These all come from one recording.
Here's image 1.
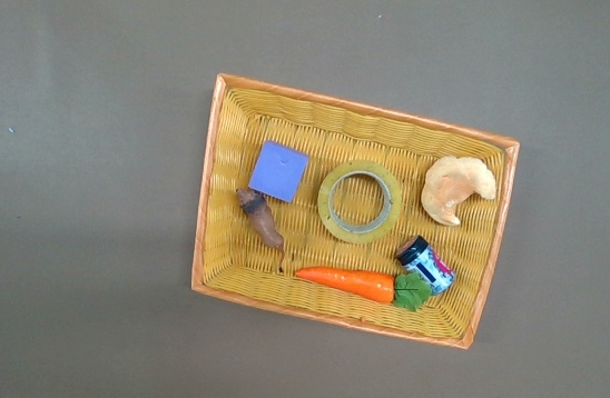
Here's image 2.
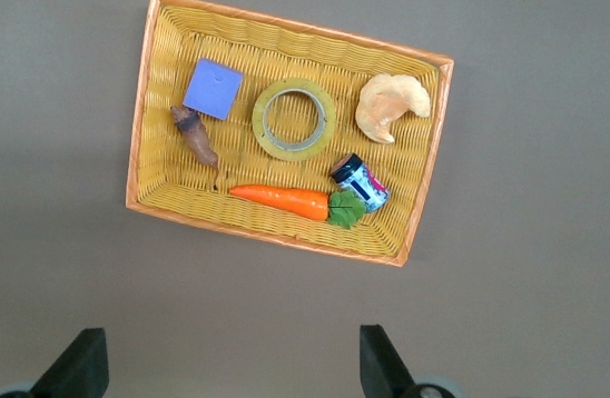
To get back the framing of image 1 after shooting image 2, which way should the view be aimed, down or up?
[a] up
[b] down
a
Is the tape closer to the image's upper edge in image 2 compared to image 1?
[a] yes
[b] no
a
